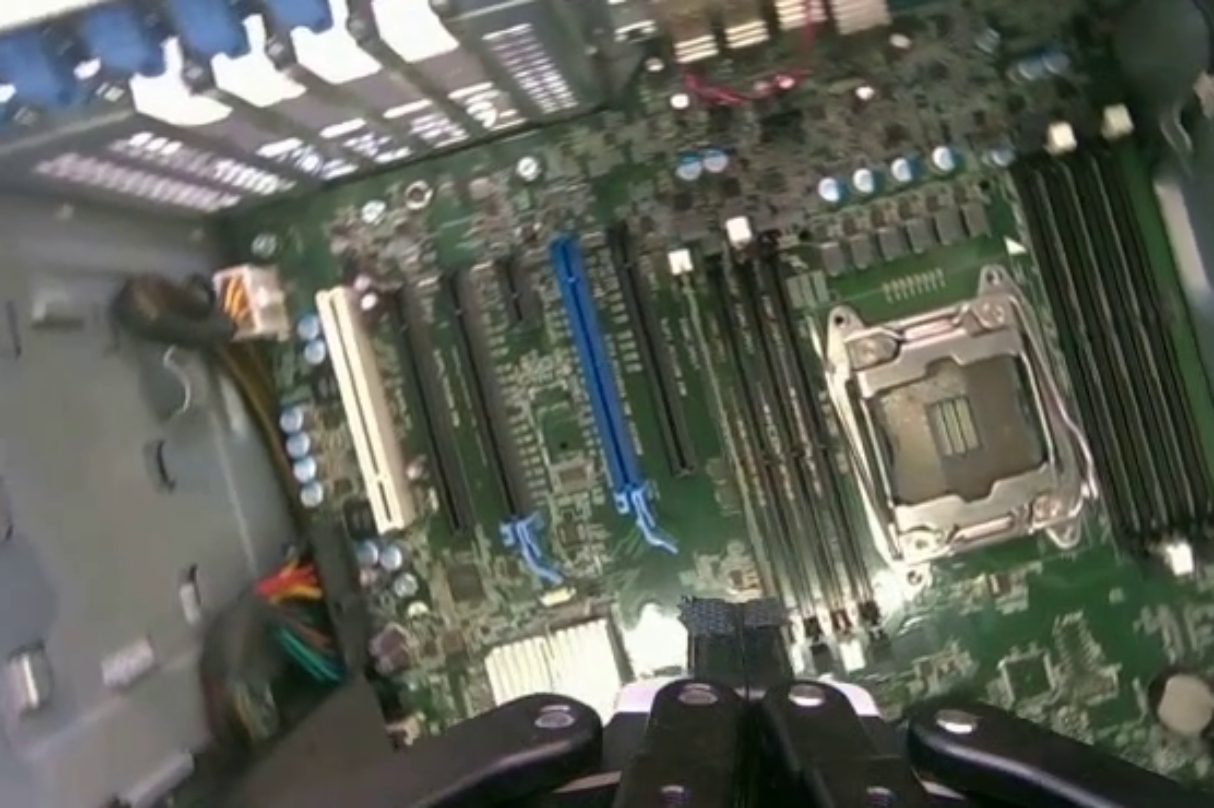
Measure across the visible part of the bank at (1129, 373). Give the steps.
Actual size ~ 13.9 cm
Edge pixels: (1069, 156), (1174, 535)
Apparent size = sqrt((1174 - 1069)**2 + (535 - 156)**2) = 393 px
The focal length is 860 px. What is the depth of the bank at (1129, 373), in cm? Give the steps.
Depth = focal length * actual size / apparent size = 860 * 13.9 / 393 = 30.4 cm
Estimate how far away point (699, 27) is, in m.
0.30
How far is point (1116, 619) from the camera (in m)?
0.31
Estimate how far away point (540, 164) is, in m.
0.31
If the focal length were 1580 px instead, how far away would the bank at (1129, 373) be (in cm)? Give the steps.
Depth = focal length * actual size / apparent size = 1580 * 13.9 / 393 = 55.9 cm
